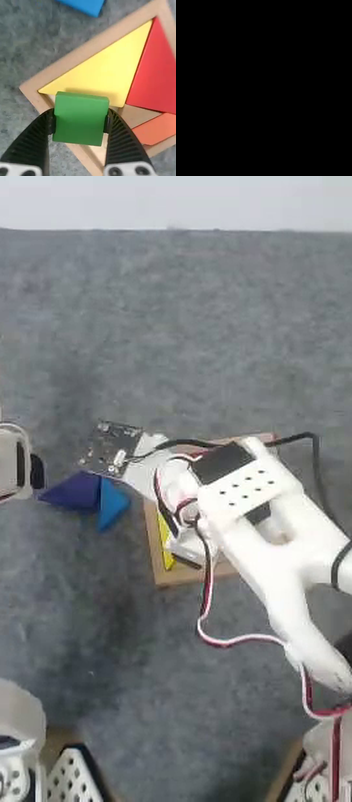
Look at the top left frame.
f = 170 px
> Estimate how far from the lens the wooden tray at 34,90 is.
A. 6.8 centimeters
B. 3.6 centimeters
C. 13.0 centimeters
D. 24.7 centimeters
C. 13.0 centimeters
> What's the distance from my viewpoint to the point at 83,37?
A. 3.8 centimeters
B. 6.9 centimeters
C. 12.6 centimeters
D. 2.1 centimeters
C. 12.6 centimeters
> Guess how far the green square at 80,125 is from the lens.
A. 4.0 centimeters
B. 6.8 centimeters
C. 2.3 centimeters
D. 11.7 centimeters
D. 11.7 centimeters
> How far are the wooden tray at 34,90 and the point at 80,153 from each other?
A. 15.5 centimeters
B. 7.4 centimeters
B. 7.4 centimeters
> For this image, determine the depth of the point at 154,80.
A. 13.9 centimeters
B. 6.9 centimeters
A. 13.9 centimeters
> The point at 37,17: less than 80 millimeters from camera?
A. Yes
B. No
B. No
